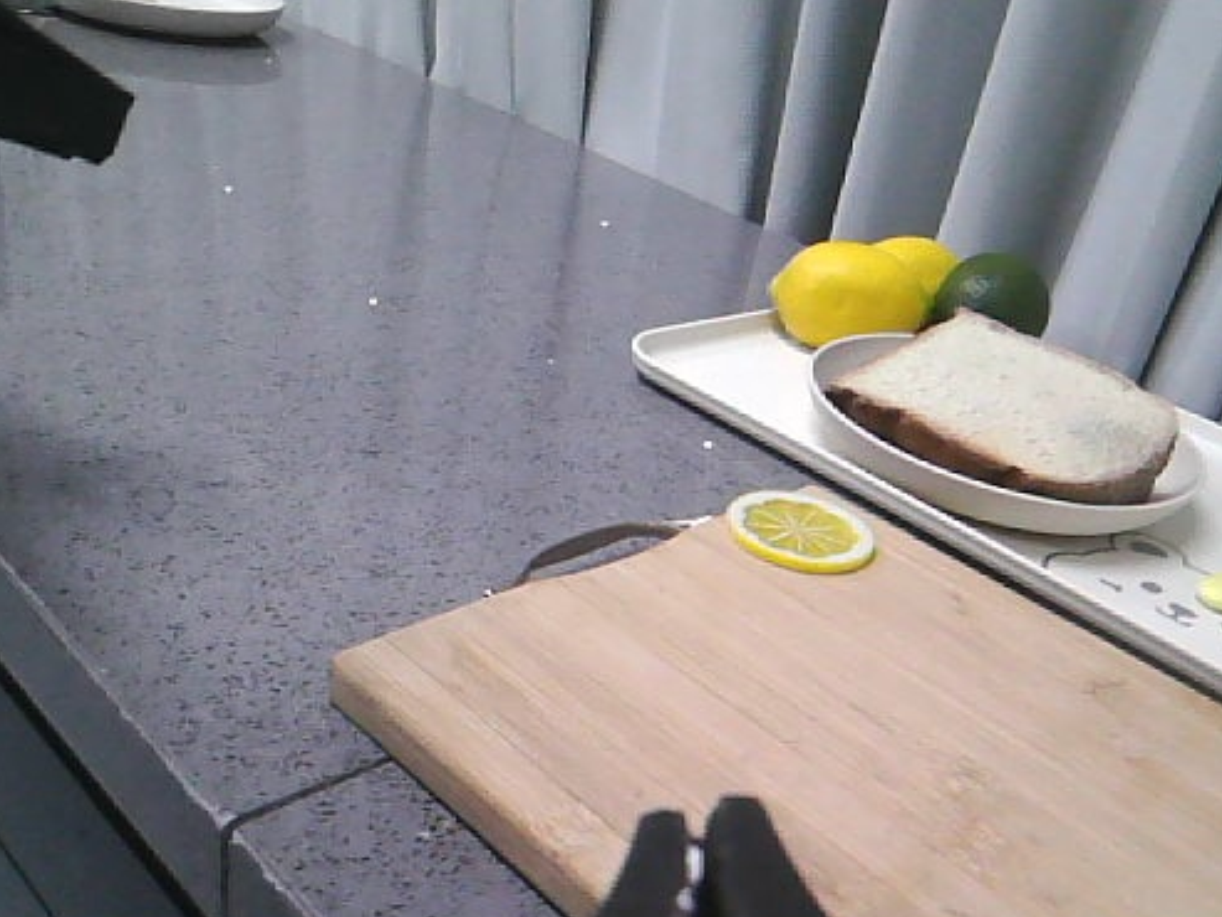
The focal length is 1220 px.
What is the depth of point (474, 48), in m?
1.15
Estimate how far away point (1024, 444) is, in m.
0.54
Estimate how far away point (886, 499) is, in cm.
54.3
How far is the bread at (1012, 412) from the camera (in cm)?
56.6
